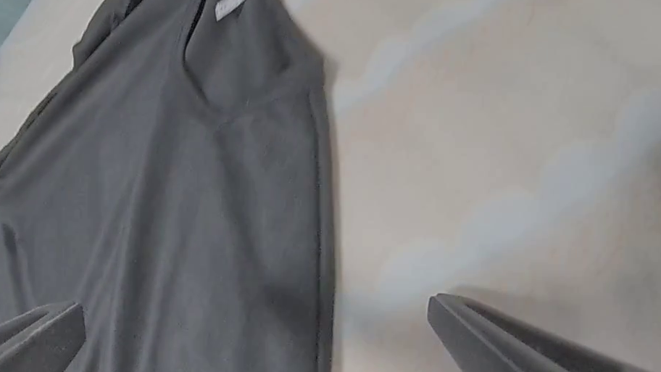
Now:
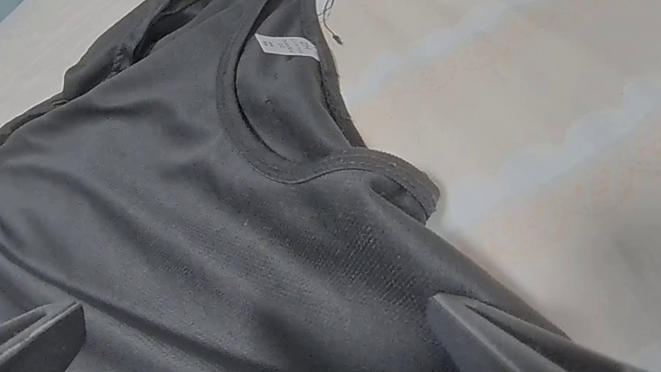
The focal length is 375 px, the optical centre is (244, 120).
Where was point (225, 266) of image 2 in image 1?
[210, 158]
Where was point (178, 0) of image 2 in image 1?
out of view
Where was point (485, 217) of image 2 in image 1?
[403, 69]
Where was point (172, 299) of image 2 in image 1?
[175, 196]
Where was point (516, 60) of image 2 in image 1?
out of view
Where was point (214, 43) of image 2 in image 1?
out of view
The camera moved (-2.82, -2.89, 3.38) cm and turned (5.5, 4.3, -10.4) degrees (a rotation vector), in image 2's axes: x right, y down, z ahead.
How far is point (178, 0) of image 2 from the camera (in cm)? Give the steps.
Match in image 1: out of view, so can't triangulate
Depth ≈ 29.9 cm
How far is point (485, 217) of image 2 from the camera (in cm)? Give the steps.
Match in image 1: (403, 69)
Lens distortion: too large to triangulate
Depth ≈ 11.2 cm
